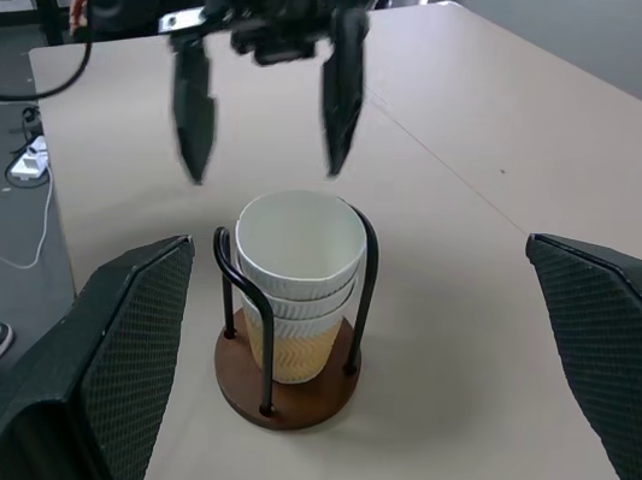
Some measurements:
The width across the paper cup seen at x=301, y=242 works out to 0.07 meters.
